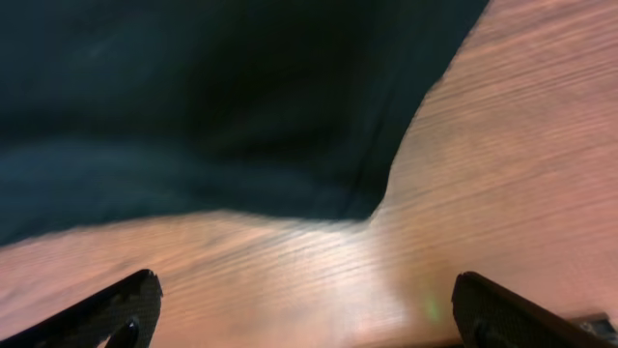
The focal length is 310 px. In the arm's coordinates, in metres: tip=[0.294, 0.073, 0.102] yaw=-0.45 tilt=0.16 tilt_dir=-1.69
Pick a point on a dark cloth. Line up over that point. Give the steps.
Dark cloth: at (189, 105)
Going straight down, the gripper lands at: (297, 129)
Gap right in the image ≈ -0.061 m
Gap up in the image ≈ 0.016 m
Image right, in the arm's axes = (cos(yaw), sin(yaw)) = (cos(-0.45), sin(-0.45)) = (0.900, -0.435)
Image up, in the arm's axes = (-sin(yaw), cos(yaw)) = (0.435, 0.900)
Move = gap right × image right + gap up × image up = -0.061 × (0.900, -0.435) + 0.016 × (0.435, 0.900) = (-0.048, 0.041) m
Target = tip + move = (0.294, 0.073) + (-0.048, 0.041) = (0.246, 0.114) m
Distance to move = √((-0.048)² + 0.041²) = 0.063 m
Lined up before moving (within 0.02 m)? 0.063 ≥ 0.02, so no
